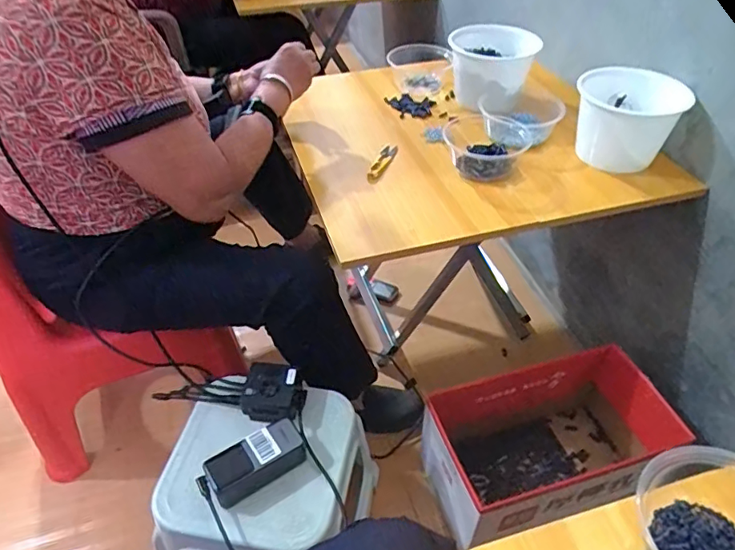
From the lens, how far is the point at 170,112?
73.9 centimetres

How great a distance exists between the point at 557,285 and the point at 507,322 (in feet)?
0.51

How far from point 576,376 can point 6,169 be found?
1007 mm

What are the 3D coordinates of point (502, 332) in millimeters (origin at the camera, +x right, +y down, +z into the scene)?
(334, 142, 1339)

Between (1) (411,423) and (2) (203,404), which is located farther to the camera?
(1) (411,423)

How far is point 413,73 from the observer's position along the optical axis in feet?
3.94

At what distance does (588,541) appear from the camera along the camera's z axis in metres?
0.46

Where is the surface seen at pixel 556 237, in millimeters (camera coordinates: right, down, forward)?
(454, -89, 1295)

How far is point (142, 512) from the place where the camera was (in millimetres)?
995

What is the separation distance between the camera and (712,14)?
2.613 feet

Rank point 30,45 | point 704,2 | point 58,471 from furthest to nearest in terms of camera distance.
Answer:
point 58,471 → point 704,2 → point 30,45

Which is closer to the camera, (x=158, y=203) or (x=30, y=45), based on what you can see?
(x=30, y=45)

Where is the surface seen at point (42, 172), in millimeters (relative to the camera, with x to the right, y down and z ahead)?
(-455, -144, 755)

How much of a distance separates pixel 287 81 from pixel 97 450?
0.83 metres

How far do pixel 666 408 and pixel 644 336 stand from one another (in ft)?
0.58

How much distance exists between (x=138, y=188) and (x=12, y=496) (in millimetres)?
698

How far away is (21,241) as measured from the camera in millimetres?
856

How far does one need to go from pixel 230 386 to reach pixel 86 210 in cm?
34.1

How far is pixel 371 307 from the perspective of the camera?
4.538 ft

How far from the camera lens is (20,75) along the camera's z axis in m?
0.69

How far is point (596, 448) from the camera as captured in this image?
1069mm

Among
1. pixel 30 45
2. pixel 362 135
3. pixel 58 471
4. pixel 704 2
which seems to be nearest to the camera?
pixel 30 45

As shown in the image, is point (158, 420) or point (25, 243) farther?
point (158, 420)
